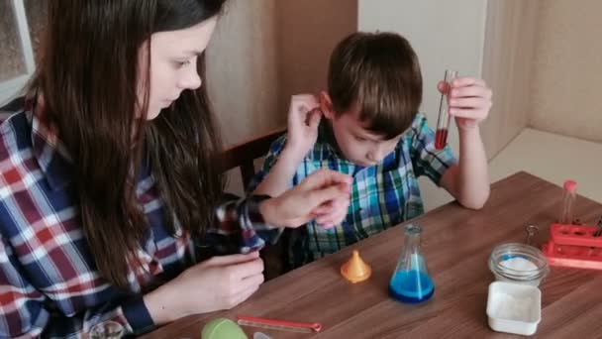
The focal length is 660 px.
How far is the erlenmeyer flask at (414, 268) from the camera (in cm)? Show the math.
Endpoints: (406, 225), (423, 301)
Physical size ≈ 11.7 cm
Size in the image = √((423 − 406)² + (301 − 225)²) = 78 px
Depth = focal length × physical size / size in the image = 660 × 11.7 / 78 = 99.0 cm
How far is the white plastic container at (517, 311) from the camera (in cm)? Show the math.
Endpoints: (486, 308), (541, 308)
Physical size ≈ 7.9 cm
Size in the image = 541 − 486 = 55 px
Depth = focal length × physical size / size in the image = 660 × 7.9 / 55 = 94.8 cm
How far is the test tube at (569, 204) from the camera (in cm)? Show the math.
Endpoints: (570, 179), (565, 223)
Physical size ≈ 7.8 cm
Size in the image = √((570 − 565)² + (223 − 179)²) = 44 px
Depth = focal length × physical size / size in the image = 660 × 7.8 / 44 = 117.0 cm
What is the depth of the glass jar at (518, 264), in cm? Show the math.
Endpoints: (489, 258), (548, 267)
Physical size ≈ 9.4 cm
Size in the image = √((548 − 489)² + (267 − 258)²) = 60 px
Depth = focal length × physical size / size in the image = 660 × 9.4 / 60 = 103.4 cm
